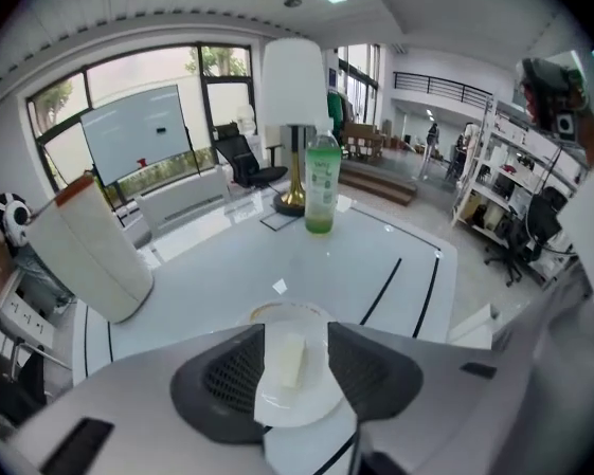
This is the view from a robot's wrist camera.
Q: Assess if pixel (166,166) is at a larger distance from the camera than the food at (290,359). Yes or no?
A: Yes
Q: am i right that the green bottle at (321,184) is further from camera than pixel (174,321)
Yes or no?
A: Yes
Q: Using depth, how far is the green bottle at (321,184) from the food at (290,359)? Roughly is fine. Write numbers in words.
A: Eleven inches
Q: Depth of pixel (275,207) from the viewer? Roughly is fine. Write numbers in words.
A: Eighteen inches
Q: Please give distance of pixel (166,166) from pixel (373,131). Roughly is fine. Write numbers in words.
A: One hundred sixty-two inches
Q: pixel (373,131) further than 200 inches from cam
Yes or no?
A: No
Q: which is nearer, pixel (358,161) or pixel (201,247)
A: Pixel (201,247)
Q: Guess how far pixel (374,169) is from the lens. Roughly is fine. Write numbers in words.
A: One hundred fourteen inches
